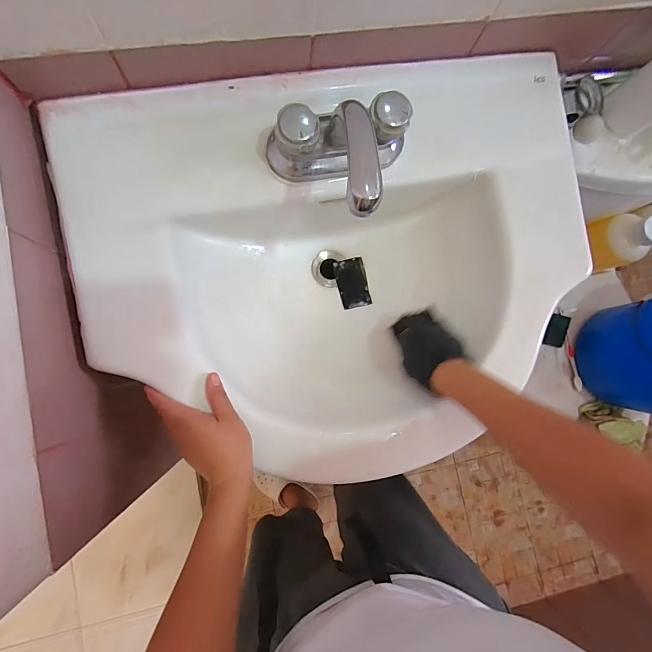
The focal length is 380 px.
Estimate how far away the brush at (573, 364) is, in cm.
81.1
